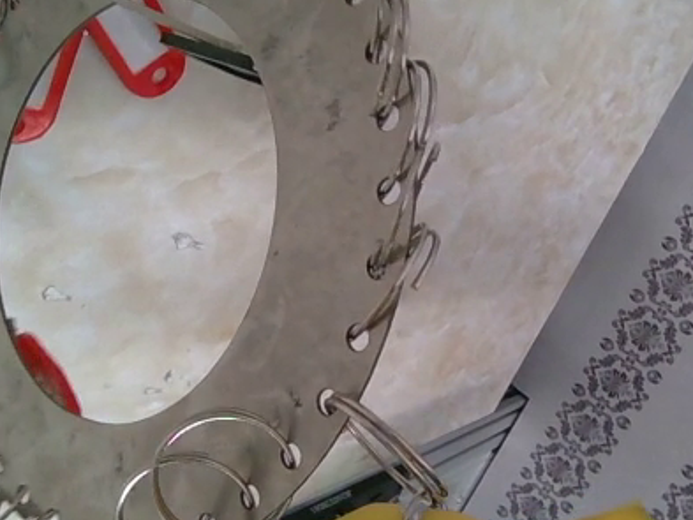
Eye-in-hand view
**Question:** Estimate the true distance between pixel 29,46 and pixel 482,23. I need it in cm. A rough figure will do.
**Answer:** 22 centimetres

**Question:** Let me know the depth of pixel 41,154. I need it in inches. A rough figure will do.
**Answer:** Roughly 9 inches.

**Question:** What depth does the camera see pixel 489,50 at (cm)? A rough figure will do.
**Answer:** That's 35 centimetres.

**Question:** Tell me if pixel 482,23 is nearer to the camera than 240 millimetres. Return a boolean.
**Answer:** false

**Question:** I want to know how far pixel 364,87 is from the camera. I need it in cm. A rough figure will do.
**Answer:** Estimated at 11 centimetres.

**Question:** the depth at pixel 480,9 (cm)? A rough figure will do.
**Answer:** Roughly 33 centimetres.

